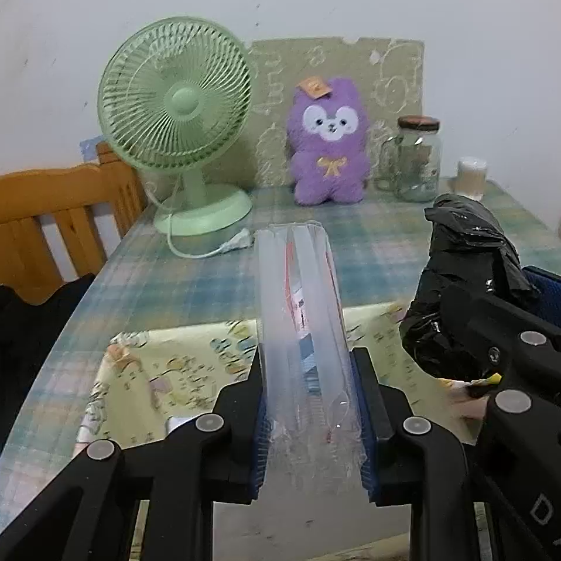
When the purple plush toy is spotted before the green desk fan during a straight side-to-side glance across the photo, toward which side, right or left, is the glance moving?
Left
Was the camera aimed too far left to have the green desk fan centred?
No
